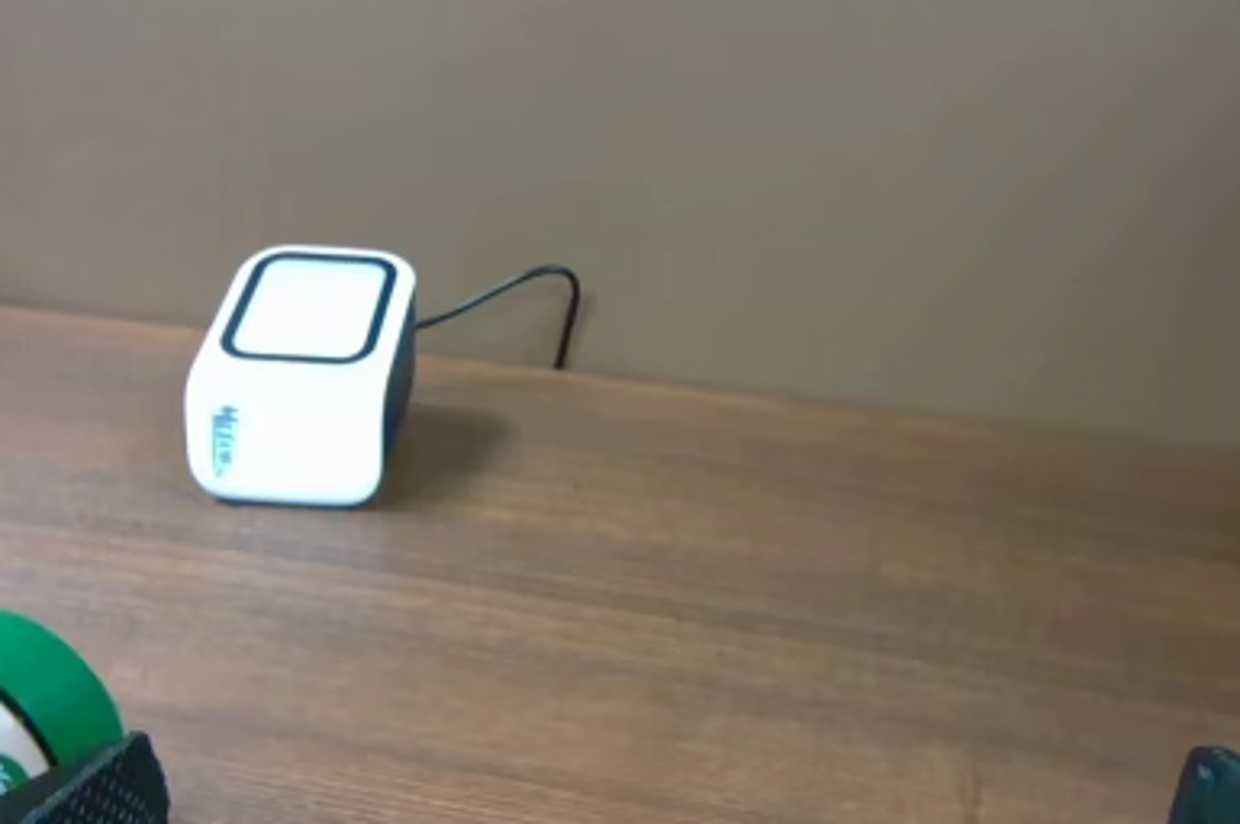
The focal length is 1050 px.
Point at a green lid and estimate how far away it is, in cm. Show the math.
Pixel: (1, 645)
Endpoints: (6, 704), (55, 636)
Span in the image = √((55 - 6)² + (704 - 636)²) = 84 px
True span ≈ 2.2 cm
Depth = focal length × true span / span in the image = 1050 × 2.2 / 84 = 27.5 cm
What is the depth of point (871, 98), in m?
0.554
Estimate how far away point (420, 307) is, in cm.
64.2
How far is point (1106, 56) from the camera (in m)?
0.531
